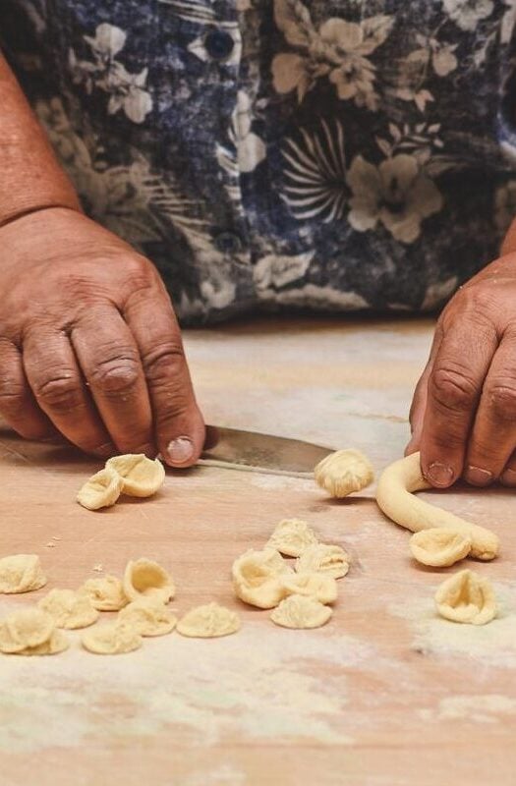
1. Okay, the cluster of pasta seen at (289, 581) versus the knife: which one's closer to the camera?
The cluster of pasta.
2. What distance is the rolled dough rope from the camera at? Measure in cm.
About 92.4 centimetres.
3. Quick sanity check: the surface at (465, 634) more than 100 centimetres out from the camera? Yes or no?
No.
